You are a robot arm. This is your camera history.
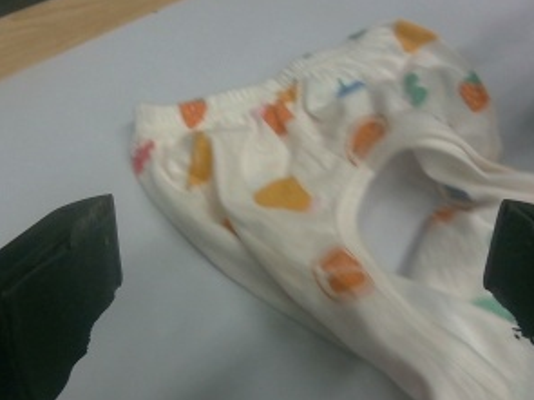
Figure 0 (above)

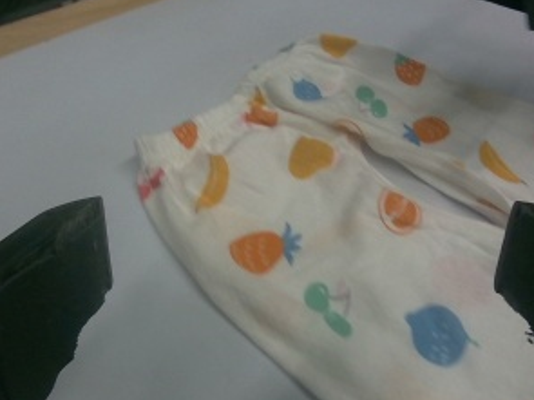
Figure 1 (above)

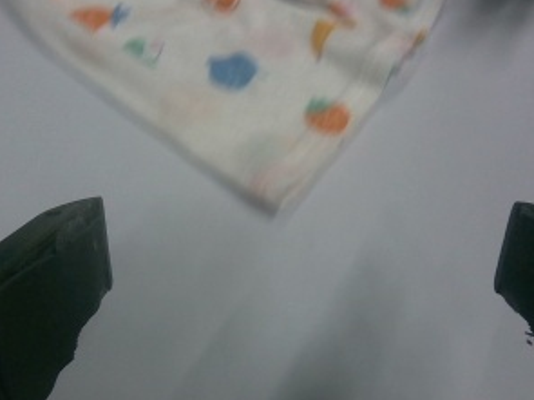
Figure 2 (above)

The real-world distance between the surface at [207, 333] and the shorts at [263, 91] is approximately 12.7 centimeters.
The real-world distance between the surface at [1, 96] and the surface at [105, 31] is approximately 6.9 centimeters.
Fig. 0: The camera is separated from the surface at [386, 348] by 16.8 centimeters.
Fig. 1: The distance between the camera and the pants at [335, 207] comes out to 23.1 centimeters.
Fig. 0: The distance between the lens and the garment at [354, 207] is 20.6 centimeters.
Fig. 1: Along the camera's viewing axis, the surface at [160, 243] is 21.0 centimeters out.
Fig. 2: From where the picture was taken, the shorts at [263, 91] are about 20.6 centimeters away.
